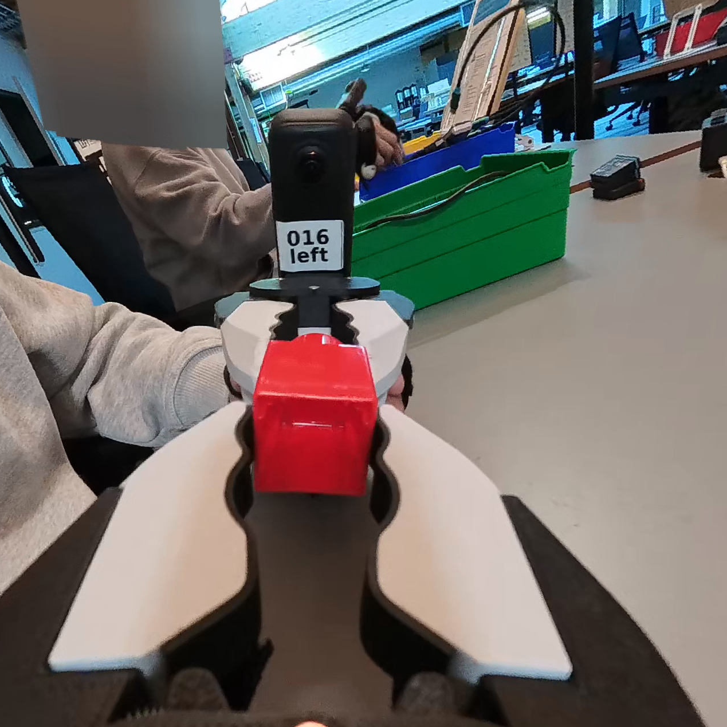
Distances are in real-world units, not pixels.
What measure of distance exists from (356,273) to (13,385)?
328 mm

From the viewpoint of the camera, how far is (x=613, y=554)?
0.203m

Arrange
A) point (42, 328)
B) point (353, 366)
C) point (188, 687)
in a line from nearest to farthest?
point (188, 687), point (353, 366), point (42, 328)

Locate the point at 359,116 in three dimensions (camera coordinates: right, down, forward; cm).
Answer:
(-2.0, -45.3, 96.0)

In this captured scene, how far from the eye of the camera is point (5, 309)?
1.097 ft

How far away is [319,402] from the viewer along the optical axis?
0.116 metres

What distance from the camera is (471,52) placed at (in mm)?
1335

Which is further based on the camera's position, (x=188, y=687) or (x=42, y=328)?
(x=42, y=328)

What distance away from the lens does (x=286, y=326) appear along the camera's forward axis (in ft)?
0.698

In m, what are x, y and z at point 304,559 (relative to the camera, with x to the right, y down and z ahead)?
(-0.034, 0.110, 0.242)

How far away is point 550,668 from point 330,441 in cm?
7.1

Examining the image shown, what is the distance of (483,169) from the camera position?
2.286 feet

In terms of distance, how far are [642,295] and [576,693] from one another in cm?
42.1

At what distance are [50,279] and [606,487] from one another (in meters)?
4.588

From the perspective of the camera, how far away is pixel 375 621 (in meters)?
0.069

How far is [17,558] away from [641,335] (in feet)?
1.455

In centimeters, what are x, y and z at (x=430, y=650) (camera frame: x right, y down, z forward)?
(0.9, 4.2, 6.2)

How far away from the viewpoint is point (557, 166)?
540mm

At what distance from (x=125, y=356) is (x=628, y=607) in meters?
0.379

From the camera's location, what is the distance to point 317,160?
10.08 inches

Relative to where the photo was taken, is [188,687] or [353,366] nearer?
[188,687]

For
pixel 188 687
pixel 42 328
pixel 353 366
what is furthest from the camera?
pixel 42 328
